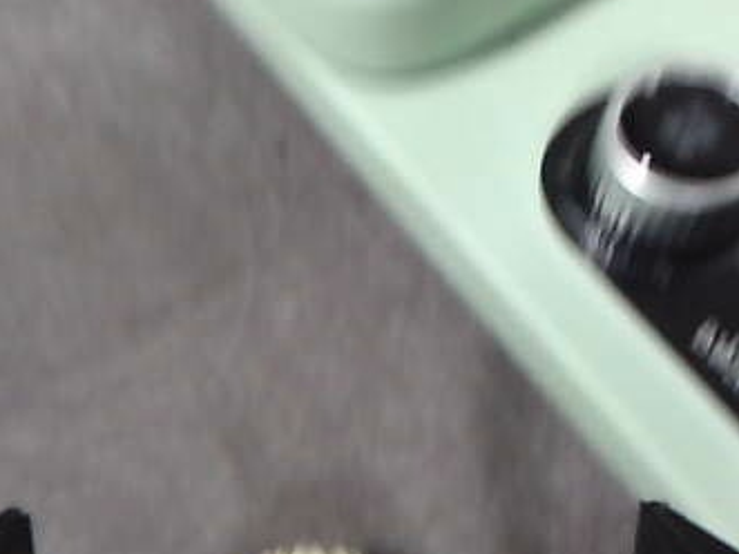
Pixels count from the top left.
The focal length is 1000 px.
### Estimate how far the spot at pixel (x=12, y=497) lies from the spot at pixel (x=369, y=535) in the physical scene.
My estimate is 8.9 cm.

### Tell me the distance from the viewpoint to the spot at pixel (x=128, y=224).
27.7 cm from the camera.

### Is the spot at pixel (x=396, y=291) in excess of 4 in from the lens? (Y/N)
Y

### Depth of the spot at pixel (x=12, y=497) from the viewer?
Maybe 24.6 cm.

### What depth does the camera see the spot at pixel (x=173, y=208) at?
27.8 cm.

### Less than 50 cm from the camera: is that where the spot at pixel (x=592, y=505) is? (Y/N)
Y

